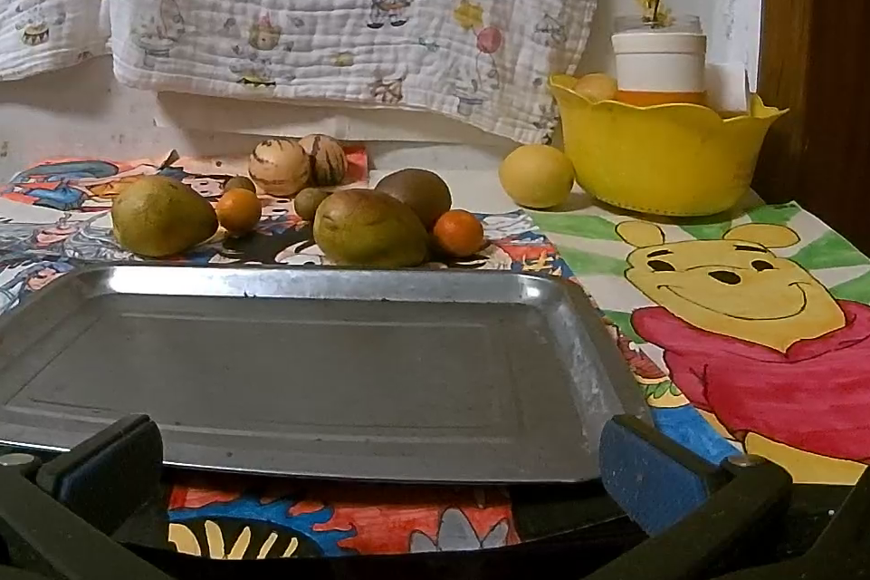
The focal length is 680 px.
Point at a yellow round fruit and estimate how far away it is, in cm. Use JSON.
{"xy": [537, 174], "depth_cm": 54.7}
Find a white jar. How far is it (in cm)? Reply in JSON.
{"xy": [659, 63], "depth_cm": 50.0}
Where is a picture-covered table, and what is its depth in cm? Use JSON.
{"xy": [826, 358], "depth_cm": 30.6}
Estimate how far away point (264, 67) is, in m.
0.62
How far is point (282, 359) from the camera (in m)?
0.32
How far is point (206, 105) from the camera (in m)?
0.64
